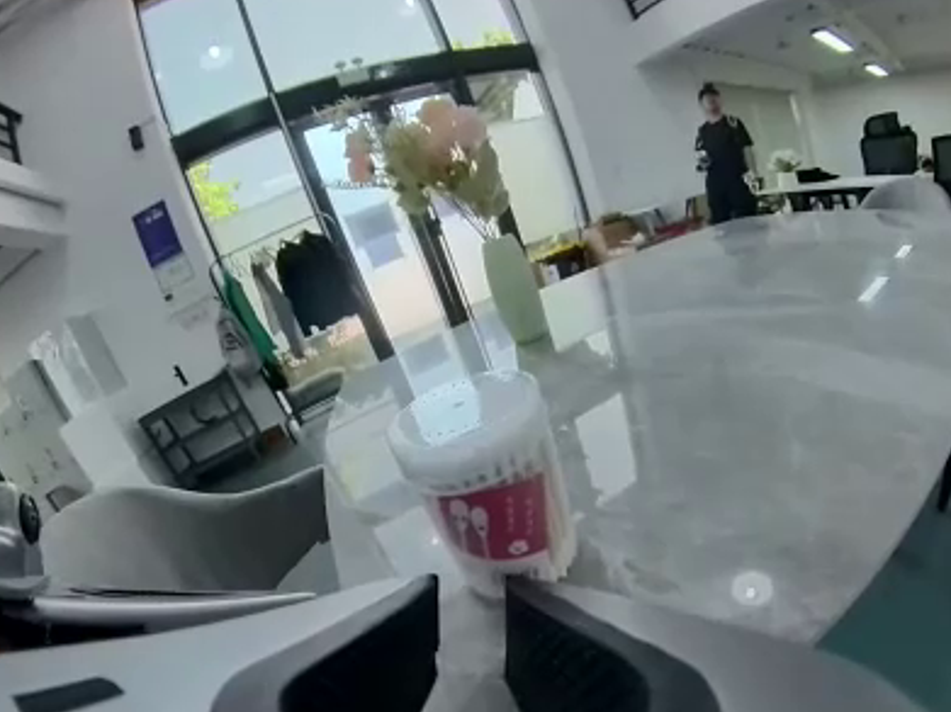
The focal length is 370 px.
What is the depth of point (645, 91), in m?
3.045
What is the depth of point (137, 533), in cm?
31.9
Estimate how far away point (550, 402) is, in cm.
27.6
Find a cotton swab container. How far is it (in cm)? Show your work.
Pixel: (475, 441)
Endpoints: (425, 504), (556, 464)
Span in the image = sqrt((556 - 425)^2 + (504 - 464)^2) = 137 px
True span ≈ 4.4 cm
Distance = focal length * true span / span in the image = 370 * 4.4 / 137 = 11.9 cm
